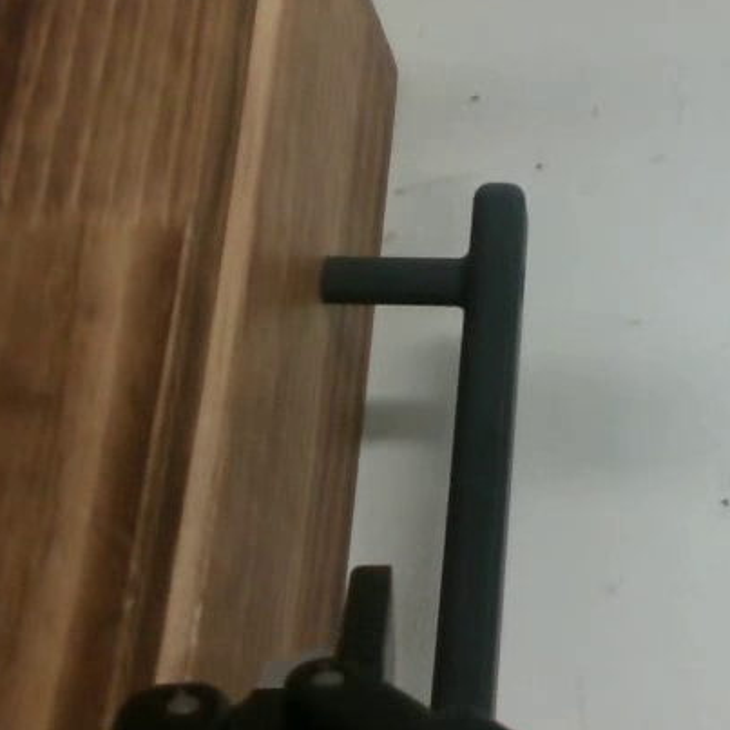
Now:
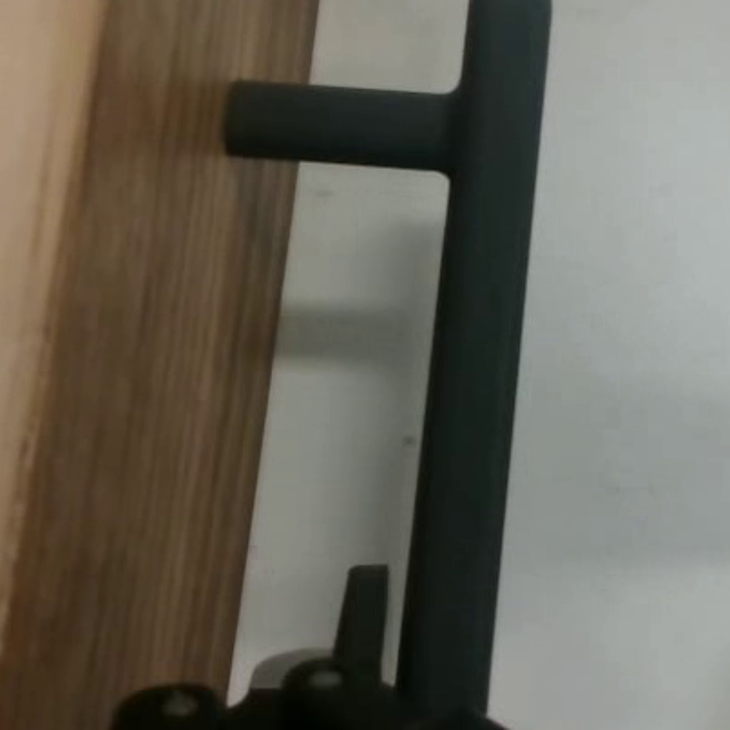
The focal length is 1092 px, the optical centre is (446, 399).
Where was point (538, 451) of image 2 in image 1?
out of view
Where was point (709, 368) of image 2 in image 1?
out of view
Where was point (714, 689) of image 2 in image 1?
out of view
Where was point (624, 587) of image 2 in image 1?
out of view
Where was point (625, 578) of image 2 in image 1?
out of view
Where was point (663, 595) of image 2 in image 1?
out of view
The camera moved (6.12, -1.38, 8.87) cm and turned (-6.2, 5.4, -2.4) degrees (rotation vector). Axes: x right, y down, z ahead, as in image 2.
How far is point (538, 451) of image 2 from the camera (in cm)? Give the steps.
Same point in image 1: out of view, so can't triangulate
Depth by eye ≈ 25.1 cm
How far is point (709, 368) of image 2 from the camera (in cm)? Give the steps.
Same point in image 1: out of view, so can't triangulate
Depth by eye ≈ 25.2 cm
